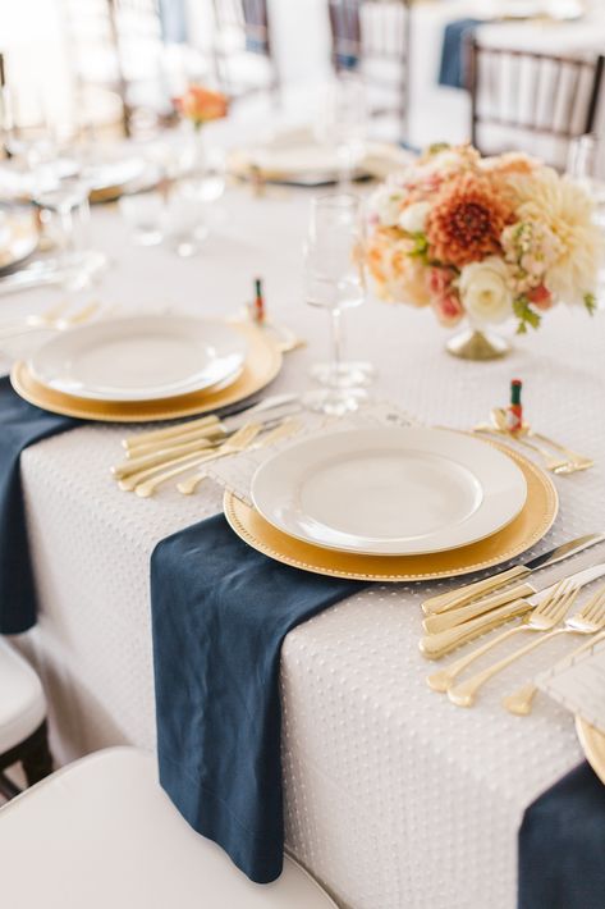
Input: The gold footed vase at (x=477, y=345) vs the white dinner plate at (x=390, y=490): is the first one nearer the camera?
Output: no
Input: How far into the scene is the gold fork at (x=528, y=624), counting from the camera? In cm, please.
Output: 141.1 cm
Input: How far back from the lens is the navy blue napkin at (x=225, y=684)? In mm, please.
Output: 1504 mm
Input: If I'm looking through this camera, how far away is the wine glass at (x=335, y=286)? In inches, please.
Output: 71.1 in
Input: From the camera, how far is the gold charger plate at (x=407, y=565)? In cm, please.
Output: 148.2 cm
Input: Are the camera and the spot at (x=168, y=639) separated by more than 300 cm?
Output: no
